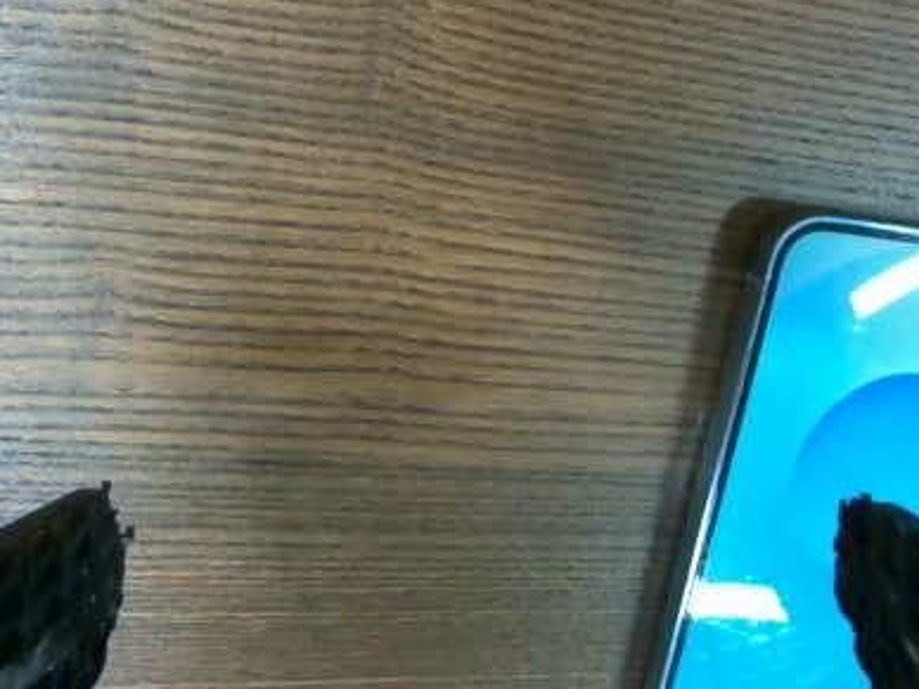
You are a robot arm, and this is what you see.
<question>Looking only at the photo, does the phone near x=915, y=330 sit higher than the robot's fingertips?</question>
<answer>yes</answer>
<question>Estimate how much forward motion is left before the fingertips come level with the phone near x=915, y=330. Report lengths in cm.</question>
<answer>approximately 4.8 cm</answer>
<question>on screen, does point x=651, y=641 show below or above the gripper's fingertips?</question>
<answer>below</answer>
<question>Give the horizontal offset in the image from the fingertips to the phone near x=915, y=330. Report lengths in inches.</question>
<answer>right: 3.0 in</answer>
